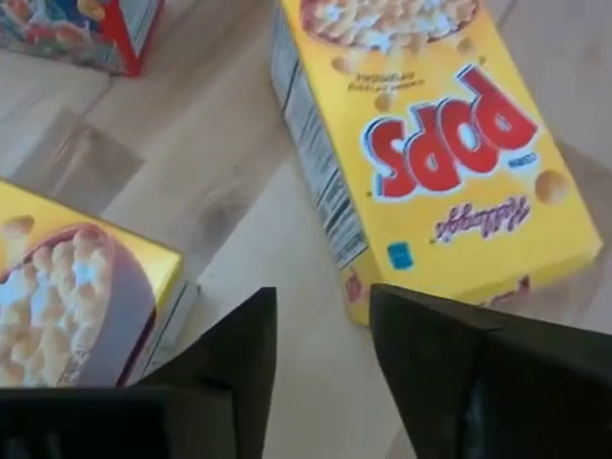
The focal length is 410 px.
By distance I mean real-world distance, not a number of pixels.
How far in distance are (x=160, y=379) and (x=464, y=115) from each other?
12.4 centimetres

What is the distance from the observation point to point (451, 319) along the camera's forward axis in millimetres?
71

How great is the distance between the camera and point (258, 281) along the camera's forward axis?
0.496 ft

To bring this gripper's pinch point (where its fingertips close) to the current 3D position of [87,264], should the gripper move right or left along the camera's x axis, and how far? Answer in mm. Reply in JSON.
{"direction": "left", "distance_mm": 59}

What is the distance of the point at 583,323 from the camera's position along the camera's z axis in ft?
0.575

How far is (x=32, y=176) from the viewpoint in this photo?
0.145 metres

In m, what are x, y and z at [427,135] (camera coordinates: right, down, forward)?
(0.039, -0.030, 0.135)

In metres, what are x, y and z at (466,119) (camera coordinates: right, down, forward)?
(0.053, -0.036, 0.139)

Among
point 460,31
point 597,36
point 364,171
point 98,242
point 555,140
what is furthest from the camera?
point 597,36

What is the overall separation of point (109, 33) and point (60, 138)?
4.3 cm

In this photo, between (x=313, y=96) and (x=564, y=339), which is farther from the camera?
(x=313, y=96)

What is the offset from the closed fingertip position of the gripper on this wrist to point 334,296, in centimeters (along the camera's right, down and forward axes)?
(0.6, 0.5, 4.6)

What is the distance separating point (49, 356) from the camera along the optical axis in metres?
0.091

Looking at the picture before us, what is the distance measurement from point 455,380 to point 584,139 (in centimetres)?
19.5

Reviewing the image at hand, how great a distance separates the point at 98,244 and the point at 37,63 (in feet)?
0.346

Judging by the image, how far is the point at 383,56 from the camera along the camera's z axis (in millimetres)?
141

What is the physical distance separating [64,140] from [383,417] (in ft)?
0.509

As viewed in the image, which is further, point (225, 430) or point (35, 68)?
point (35, 68)

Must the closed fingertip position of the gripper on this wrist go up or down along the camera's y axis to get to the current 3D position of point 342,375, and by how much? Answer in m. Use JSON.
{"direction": "down", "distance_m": 0.032}

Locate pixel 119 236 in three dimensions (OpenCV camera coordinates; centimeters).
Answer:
(-4.9, 0.2, 10.6)

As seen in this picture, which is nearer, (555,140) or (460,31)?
(460,31)

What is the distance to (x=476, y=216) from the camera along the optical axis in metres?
0.131

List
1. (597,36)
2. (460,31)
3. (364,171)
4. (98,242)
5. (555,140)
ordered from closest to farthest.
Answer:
1. (98,242)
2. (364,171)
3. (460,31)
4. (555,140)
5. (597,36)

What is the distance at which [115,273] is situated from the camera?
3.95 inches

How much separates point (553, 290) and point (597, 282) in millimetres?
23

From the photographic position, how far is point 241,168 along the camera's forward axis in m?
0.164

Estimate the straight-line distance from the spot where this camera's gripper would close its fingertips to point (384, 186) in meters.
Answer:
0.042
